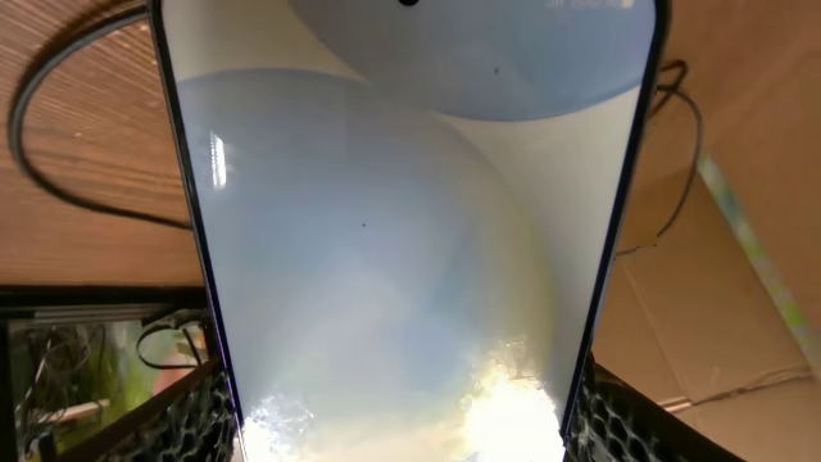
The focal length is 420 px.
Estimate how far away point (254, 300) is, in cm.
7.9
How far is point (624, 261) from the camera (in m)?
0.910
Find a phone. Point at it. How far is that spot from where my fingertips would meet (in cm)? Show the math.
Where the fingertips would meet: at (407, 379), depth ≈ 9.5 cm
Phone: at (408, 130), depth ≈ 6.8 cm
Ahead = object depth - fingertip depth = 6.8 - 9.5 = -2.7 cm
Right of the fingertips ≈ 0.0 cm
Down from the fingertips ≈ -5.0 cm
Distance = √(ahead² + right² + down²) = √((-2.7)² + 0.0² + (-5.0)²) = 5.7 cm
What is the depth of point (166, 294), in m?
0.472
